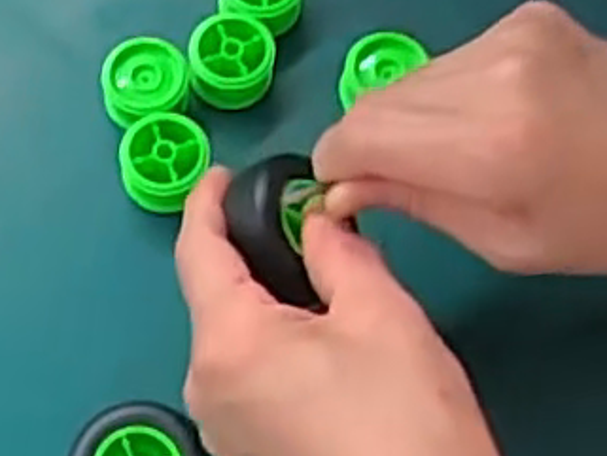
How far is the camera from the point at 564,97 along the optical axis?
358 millimetres

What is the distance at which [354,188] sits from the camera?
15.02 inches

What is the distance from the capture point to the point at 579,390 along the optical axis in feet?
1.51

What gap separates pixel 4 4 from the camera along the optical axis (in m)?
0.49

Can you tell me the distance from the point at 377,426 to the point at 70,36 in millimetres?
234

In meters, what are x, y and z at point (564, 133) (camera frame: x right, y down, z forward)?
(0.074, -0.028, 0.353)

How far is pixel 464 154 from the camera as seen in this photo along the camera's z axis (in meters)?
0.35

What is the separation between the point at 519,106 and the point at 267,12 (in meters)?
0.15

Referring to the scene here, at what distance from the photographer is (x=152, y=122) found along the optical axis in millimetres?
454

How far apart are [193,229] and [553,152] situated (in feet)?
0.36

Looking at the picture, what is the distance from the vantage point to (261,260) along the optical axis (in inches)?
15.30

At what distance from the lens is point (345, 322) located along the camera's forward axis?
356 mm

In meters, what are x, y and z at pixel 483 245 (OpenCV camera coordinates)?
(0.054, 0.005, 0.375)

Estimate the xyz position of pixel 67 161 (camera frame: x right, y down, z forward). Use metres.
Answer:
(-0.095, -0.026, 0.476)

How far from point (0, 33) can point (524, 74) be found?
232 millimetres

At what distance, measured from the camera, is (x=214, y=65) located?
0.47 meters

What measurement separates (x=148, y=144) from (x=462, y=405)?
0.17 meters

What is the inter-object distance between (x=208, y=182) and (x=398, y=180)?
0.07 metres
